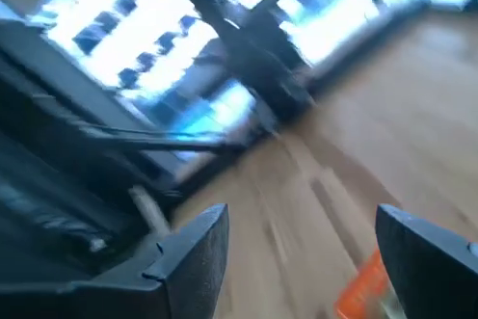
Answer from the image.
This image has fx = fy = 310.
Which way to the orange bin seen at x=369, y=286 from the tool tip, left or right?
In the photo, the orange bin seen at x=369, y=286 is found to the right of the gripper.
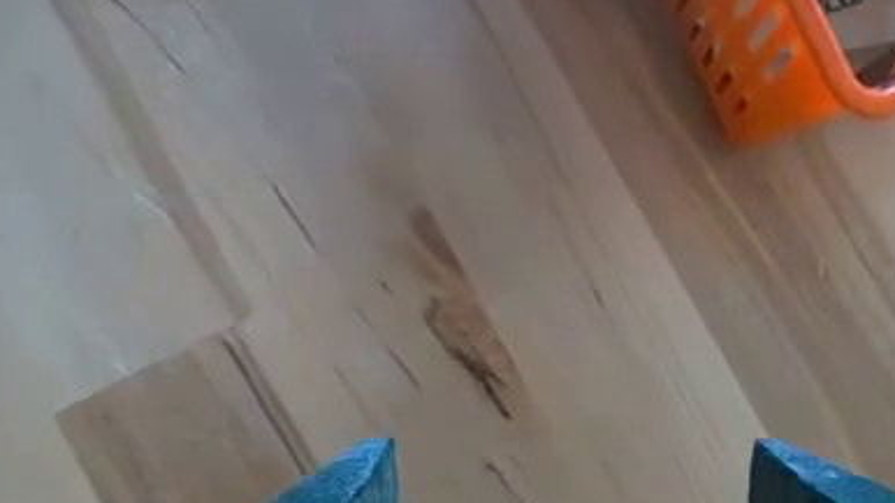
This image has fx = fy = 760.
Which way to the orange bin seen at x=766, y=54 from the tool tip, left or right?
In the photo, the orange bin seen at x=766, y=54 is found to the right of the gripper.
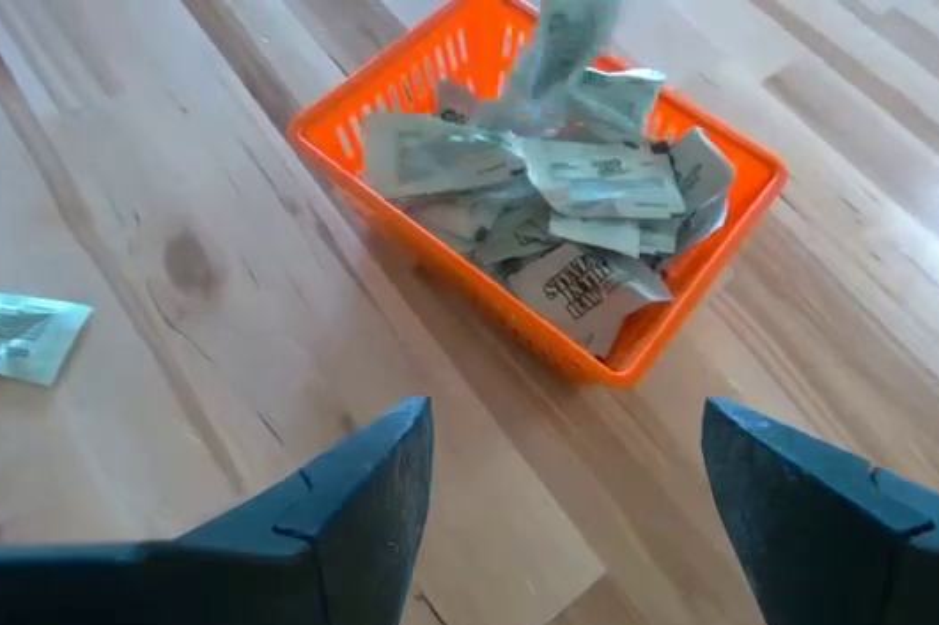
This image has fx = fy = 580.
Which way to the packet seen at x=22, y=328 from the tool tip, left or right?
In the photo, the packet seen at x=22, y=328 is found to the left of the gripper.
